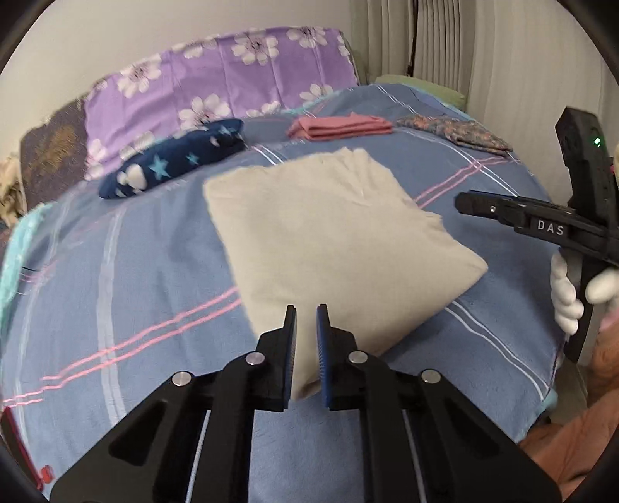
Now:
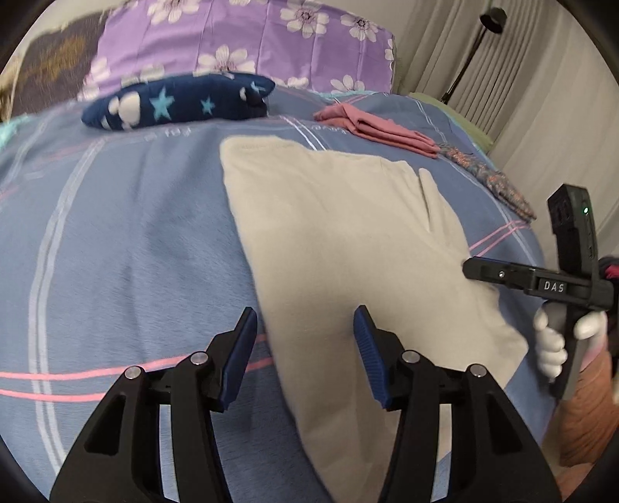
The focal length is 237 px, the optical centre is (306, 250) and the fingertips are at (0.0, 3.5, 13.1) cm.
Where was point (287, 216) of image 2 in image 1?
[255, 223]
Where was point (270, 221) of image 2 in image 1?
[244, 230]
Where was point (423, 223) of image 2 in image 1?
[358, 192]
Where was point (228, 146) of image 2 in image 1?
[208, 185]
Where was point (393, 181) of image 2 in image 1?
[333, 168]
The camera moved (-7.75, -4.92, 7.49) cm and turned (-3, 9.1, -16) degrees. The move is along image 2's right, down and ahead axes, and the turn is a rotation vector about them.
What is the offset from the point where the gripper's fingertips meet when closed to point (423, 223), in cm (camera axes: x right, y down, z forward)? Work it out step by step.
Match in image 1: (358, 192)
Lens distortion: too large to triangulate
Depth by eye ~ 21.4 cm
Right of the camera ~ 11.6 cm
Down from the camera ~ -2.7 cm
Offset = (right, down, depth) - fingertips = (11.6, -2.7, 21.4) - (0.0, 3.5, 13.1) = (11.6, -6.2, 8.3) cm
If I closed now, would that point be between the fingertips? no
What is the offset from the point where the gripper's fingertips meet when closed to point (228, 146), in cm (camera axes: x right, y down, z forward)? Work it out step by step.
Match in image 1: (208, 185)
Lens distortion: too large to triangulate
Depth by eye ~ 20.1 cm
Right of the camera ~ -7.4 cm
Down from the camera ~ -9.9 cm
Offset = (right, down, depth) - fingertips = (-7.4, -9.9, 20.1) - (0.0, 3.5, 13.1) = (-7.4, -13.4, 7.0) cm
If I closed now, would that point be between the fingertips? no
